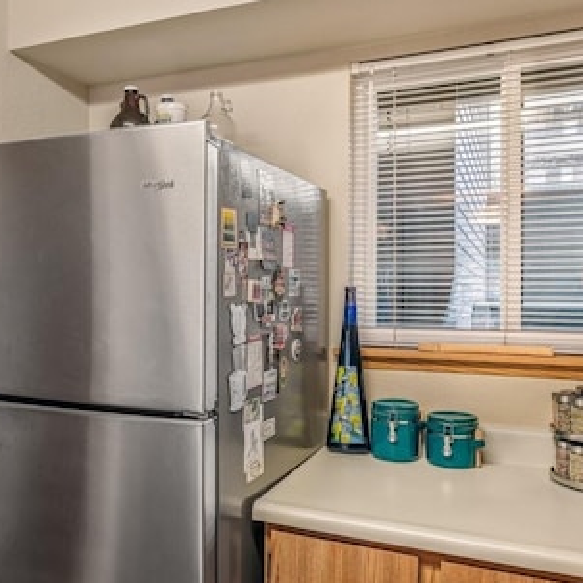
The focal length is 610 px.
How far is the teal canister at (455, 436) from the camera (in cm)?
163.0
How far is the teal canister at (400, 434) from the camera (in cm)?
169.7
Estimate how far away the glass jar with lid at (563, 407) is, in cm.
149.9
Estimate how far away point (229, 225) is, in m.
1.248
